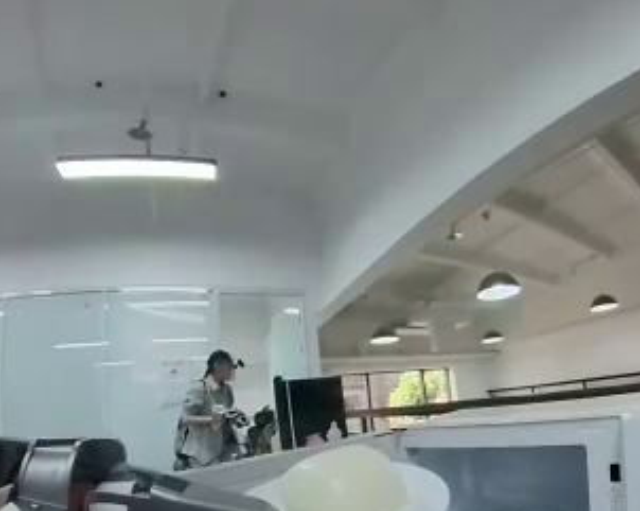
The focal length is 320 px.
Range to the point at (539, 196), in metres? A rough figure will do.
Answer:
The camera is 3.78 metres from the point at (539, 196).
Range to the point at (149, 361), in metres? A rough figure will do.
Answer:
The camera is 3.10 metres from the point at (149, 361).
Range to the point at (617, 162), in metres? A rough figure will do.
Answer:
The camera is 2.96 metres from the point at (617, 162).
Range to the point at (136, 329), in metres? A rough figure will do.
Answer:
The camera is 3.20 metres from the point at (136, 329).
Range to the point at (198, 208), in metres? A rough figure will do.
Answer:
The camera is 3.79 metres from the point at (198, 208).
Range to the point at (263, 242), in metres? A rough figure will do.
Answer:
The camera is 3.87 metres from the point at (263, 242).
